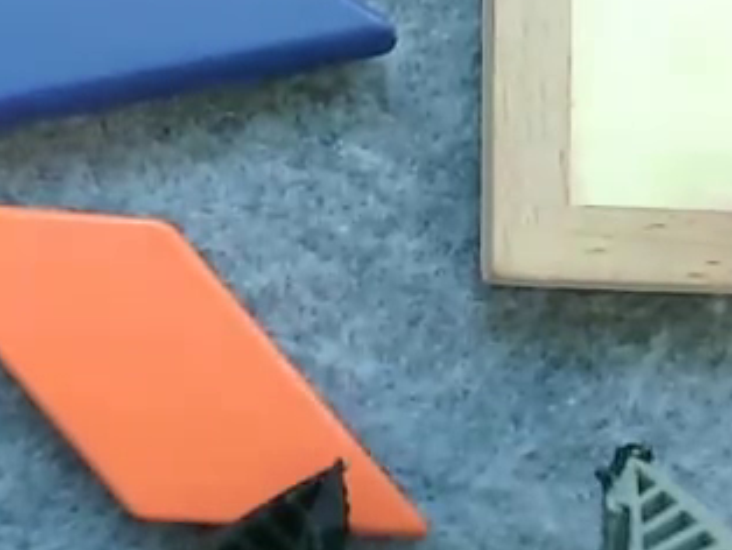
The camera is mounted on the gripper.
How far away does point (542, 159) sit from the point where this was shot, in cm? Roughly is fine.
13 cm
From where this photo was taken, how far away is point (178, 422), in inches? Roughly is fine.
5 in
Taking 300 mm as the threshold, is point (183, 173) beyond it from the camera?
no
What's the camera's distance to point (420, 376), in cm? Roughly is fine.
13 cm
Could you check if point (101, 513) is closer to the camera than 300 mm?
yes
